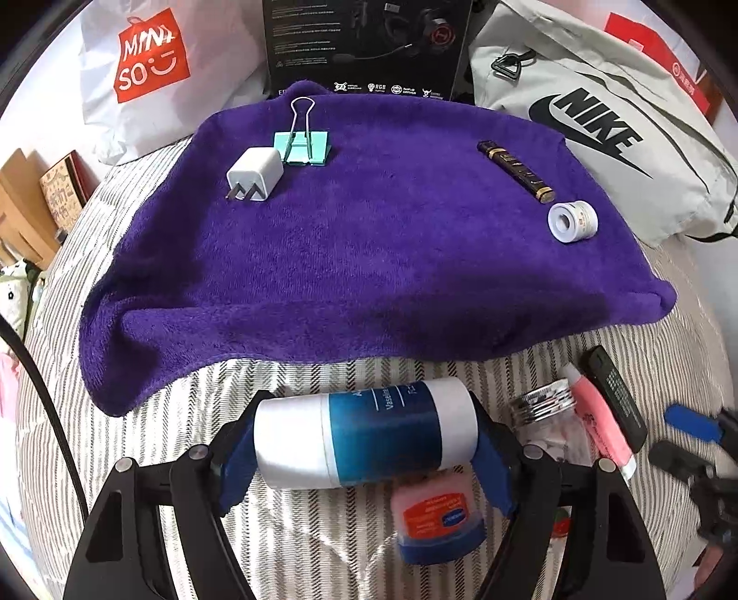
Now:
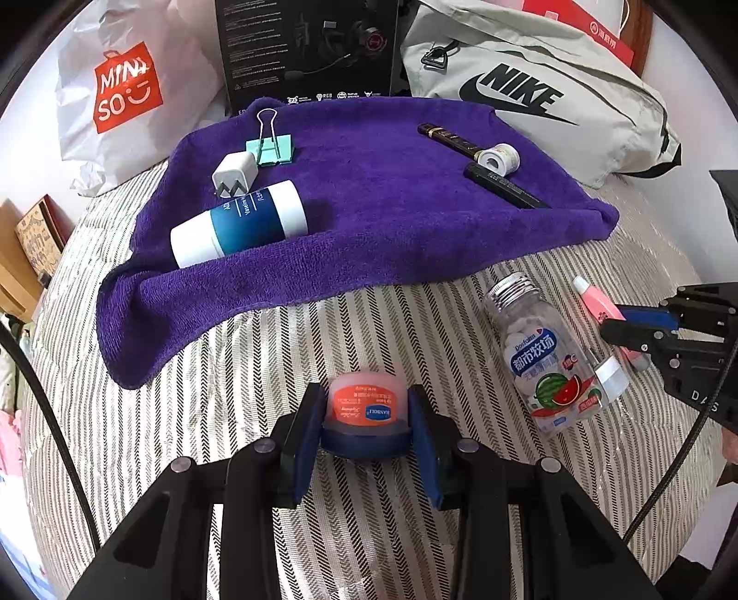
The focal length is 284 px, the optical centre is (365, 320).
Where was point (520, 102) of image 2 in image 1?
[595, 136]
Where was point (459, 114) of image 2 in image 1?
[525, 134]
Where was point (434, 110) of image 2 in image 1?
[498, 125]
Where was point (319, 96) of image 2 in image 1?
[371, 86]
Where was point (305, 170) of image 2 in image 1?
[338, 179]
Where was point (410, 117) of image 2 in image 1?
[470, 130]
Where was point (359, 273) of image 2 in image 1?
[373, 346]
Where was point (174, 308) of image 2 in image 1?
[161, 343]
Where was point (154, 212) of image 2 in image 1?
[153, 211]
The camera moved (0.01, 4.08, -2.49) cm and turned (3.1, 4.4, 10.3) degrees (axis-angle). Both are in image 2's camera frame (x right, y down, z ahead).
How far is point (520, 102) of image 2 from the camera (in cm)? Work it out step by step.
Same point in image 1: (595, 136)
Lens distortion: too large to triangulate
Depth by eye ~ 21.5 cm
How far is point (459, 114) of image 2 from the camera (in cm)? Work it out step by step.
Same point in image 1: (525, 134)
Lens distortion: too large to triangulate
Depth by eye ~ 24.6 cm
